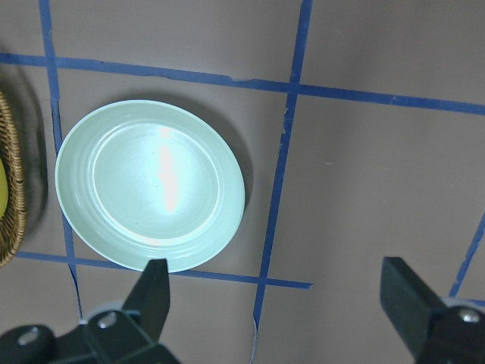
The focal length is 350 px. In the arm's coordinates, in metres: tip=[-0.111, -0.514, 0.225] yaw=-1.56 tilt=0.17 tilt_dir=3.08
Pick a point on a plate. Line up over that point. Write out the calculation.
Plate: at (150, 186)
Where the gripper would land: (266, 138)
Error right in the image ≈ -0.127 m
Error up in the image ≈ -0.050 m
Image right, in the arm's axes = (cos(yaw), sin(yaw)) = (cos(-1.56), sin(-1.56)) = (0.011, -1.000)
Image up, in the arm's axes = (-sin(yaw), cos(yaw)) = (1.000, 0.011)
Move = error right * image right + error up * image up = -0.127 * (0.011, -1.000) + (-0.050) * (1.000, 0.011) = (-0.051, 0.126) m
Target = tip + move = (-0.111, -0.514) + (-0.051, 0.126) = (-0.162, -0.388) m
Distance to move = sqrt((-0.051)^2 + 0.126^2) = 0.136 m
Lined up before moving (within 0.02 m)? 0.136 >= 0.02, so no
